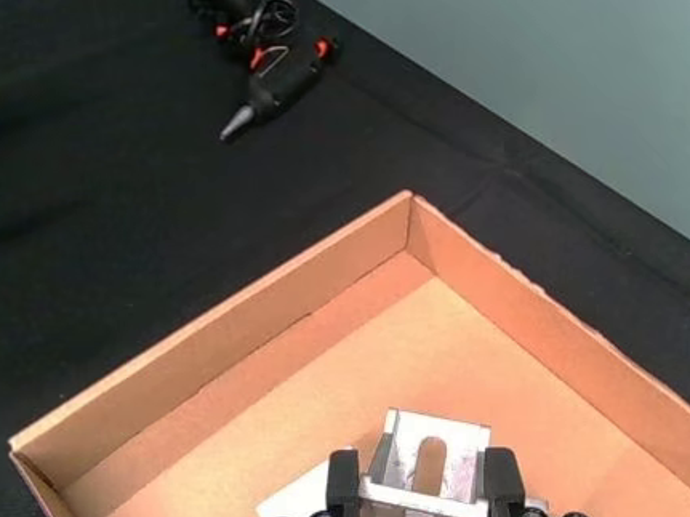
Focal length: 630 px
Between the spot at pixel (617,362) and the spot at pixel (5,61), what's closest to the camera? The spot at pixel (617,362).
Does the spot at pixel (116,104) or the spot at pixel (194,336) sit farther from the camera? The spot at pixel (116,104).
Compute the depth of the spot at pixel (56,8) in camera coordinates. 48.3 centimeters.
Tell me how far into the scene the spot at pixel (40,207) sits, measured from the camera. 35.3 centimeters.
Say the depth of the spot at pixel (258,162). 38.1 centimeters.
